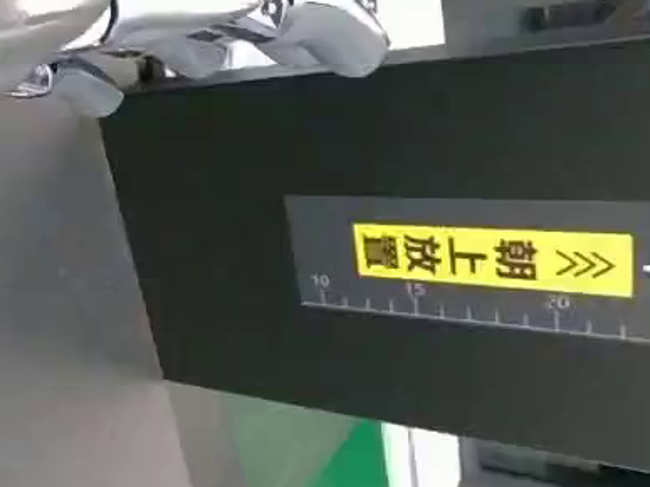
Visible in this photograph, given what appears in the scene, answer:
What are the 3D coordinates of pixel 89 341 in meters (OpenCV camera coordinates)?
(-0.104, 0.044, 0.307)

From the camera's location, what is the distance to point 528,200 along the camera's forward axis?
0.24m

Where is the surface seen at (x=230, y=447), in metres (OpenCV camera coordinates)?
(-0.056, 0.119, 0.418)

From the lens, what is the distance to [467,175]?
24.4 cm

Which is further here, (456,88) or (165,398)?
(165,398)

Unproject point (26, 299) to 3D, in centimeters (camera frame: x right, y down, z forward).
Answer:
(-12.0, 2.3, 27.4)

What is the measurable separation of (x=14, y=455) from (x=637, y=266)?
0.762ft

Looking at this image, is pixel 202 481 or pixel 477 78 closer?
pixel 477 78

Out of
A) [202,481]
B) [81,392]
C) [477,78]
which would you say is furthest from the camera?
[202,481]

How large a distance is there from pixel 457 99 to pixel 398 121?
0.02m

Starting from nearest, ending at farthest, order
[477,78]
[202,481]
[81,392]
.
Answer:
[477,78] < [81,392] < [202,481]

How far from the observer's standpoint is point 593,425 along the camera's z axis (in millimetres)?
259

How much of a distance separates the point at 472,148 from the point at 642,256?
0.192 ft

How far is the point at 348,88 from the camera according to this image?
0.822ft

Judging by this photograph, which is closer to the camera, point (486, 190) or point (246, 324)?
point (486, 190)

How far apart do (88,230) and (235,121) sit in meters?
0.09

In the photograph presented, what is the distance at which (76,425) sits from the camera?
301 mm

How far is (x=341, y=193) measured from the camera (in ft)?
0.88

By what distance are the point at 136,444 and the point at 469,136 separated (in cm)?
21.4

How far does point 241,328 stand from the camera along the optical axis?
31.5cm

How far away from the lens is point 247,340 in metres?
0.32

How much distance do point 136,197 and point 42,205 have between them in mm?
45

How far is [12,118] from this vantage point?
265 millimetres
